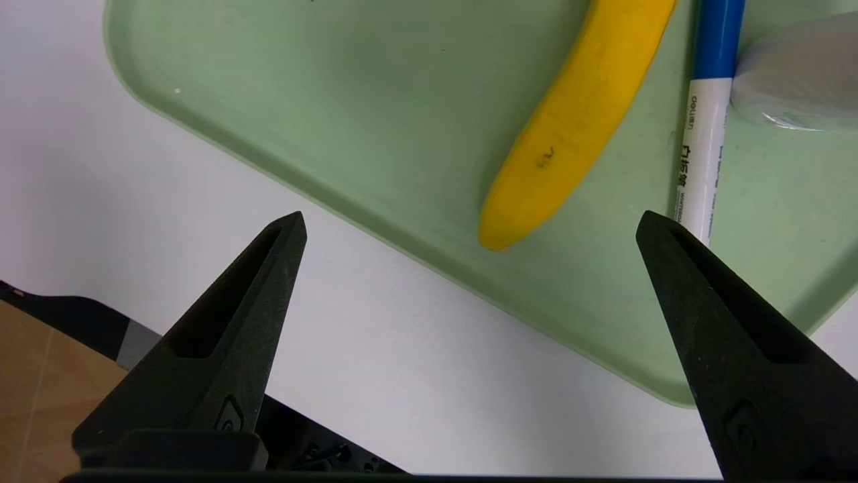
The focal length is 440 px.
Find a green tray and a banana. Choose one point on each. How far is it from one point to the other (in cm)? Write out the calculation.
Green tray: at (367, 96), depth ~ 21.9 cm
Banana: at (576, 119), depth ~ 17.4 cm
Offset in the image plane ~ 9.4 cm
Depth offset = 21.9 - 17.4 = 4.5 cm
Distance = sqrt(offset in the image plane**2 + depth offset**2) = sqrt(9.4**2 + 4.5**2) = 10.4 cm
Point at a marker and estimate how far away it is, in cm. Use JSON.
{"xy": [695, 190], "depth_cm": 19.4}
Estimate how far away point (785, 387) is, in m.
0.07
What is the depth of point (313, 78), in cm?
22.0
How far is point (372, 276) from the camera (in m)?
0.25
